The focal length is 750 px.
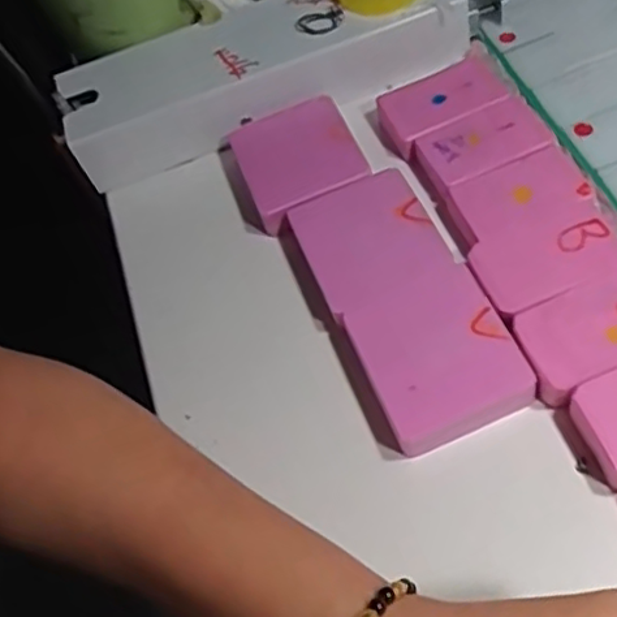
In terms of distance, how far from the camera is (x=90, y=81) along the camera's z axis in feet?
1.63

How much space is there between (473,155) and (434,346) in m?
0.13

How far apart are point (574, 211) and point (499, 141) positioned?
0.221ft

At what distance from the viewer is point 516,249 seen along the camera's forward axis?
371mm

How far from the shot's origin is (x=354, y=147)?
1.393 feet

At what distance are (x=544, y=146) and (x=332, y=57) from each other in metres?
0.14

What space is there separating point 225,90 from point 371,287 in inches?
6.44

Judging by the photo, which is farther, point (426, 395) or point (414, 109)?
point (414, 109)

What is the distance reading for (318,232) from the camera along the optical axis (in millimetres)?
410

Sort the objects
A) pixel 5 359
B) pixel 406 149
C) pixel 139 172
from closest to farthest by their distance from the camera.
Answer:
pixel 5 359 → pixel 406 149 → pixel 139 172

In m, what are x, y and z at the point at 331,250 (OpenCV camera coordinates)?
(0.012, -0.031, 0.399)

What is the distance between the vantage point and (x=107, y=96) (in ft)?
1.59

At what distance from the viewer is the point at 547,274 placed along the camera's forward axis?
359 millimetres

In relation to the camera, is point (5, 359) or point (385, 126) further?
point (385, 126)

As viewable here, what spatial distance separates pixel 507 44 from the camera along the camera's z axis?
0.48 meters

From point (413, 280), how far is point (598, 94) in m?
0.17

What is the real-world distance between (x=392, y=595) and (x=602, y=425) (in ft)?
0.41

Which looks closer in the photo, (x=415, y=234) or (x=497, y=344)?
(x=497, y=344)

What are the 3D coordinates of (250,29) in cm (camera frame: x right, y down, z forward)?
(-3.5, -17.3, 47.0)

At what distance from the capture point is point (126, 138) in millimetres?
465

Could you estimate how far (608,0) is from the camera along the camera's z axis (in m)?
0.48

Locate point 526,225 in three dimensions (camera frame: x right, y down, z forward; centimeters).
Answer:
(11.1, -4.2, 37.7)

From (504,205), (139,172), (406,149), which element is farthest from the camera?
(139,172)
